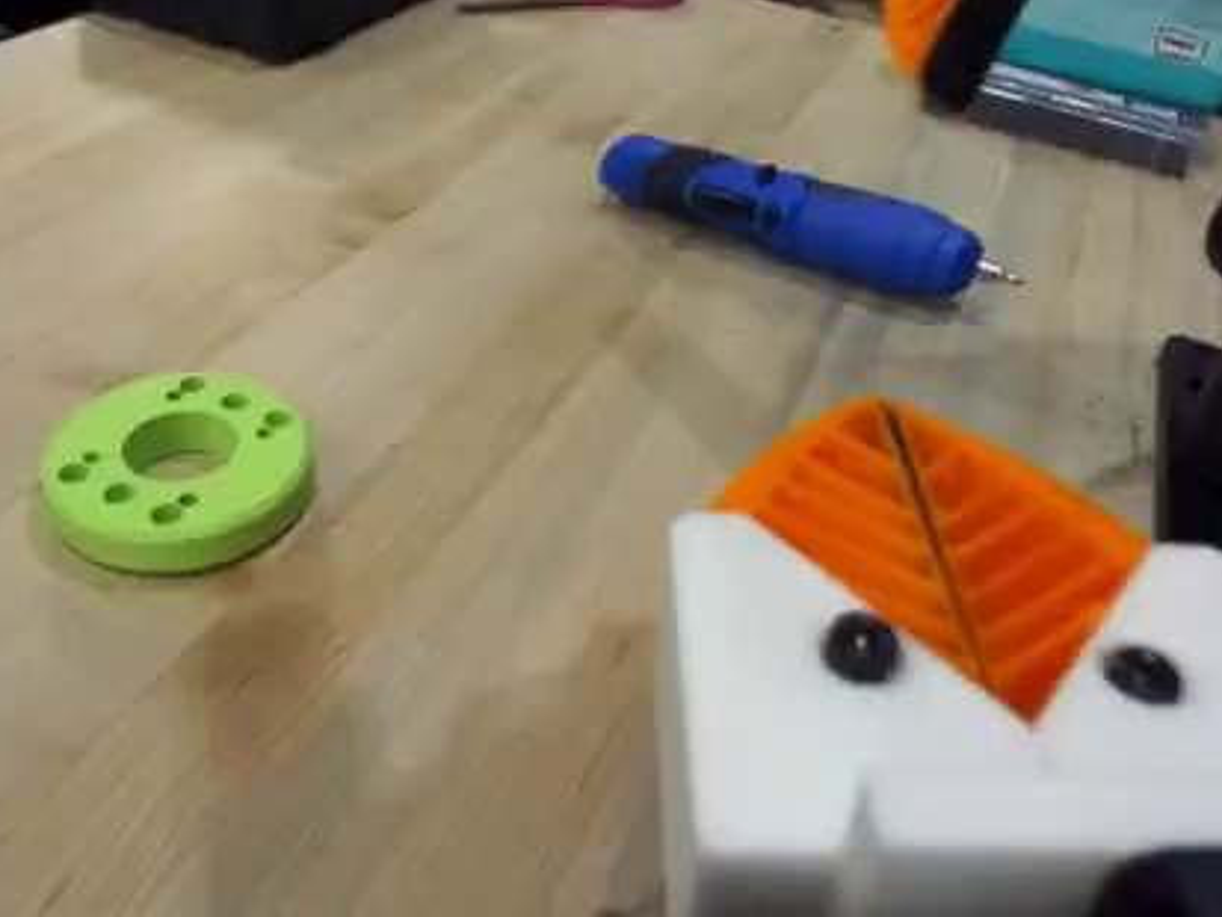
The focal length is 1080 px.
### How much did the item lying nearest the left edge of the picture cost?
The photo cannot show that.

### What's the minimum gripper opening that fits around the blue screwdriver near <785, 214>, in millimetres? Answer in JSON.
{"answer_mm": 45}

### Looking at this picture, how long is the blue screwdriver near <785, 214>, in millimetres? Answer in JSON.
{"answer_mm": 234}

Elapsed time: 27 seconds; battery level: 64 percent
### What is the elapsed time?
27 seconds

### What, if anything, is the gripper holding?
The gripper does not appear to be holding anything.

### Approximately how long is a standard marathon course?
A standard marathon course is approximately 42.2 kilometres long.

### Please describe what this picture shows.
The picture shows a wooden work surface with a round green part with holes, a blue powered screwdriver, and a white and orange gripper in the foreground, with a teal object and other items partly visible near the edges.

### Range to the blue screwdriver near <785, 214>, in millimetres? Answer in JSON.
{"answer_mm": 551}

